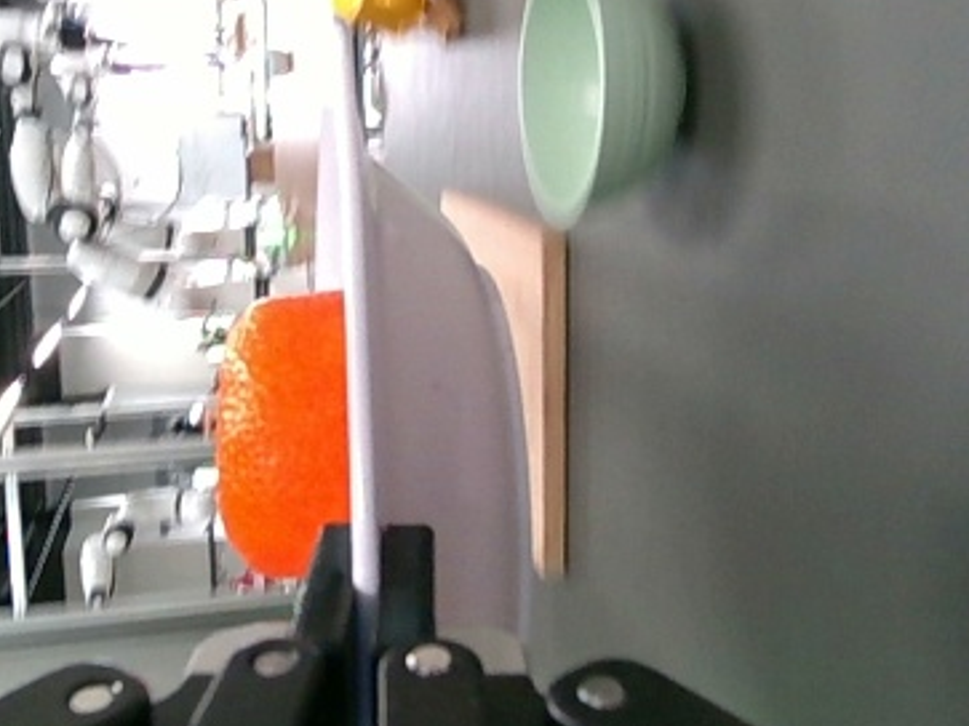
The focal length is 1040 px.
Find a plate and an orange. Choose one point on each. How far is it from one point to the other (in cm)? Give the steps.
Plate: at (423, 316), depth: about 18.7 cm
Orange: at (281, 433), depth: about 20.2 cm
Offset across the image: about 3.7 cm
Depth offset = 20.2 - 18.7 = 1.5 cm
Distance = sqrt(offset across the image^2 + depth offset^2) = sqrt(3.7^2 + 1.5^2) = 4.0 cm
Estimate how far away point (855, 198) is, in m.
0.37
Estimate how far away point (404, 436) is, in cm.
17.4
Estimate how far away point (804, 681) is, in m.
0.41
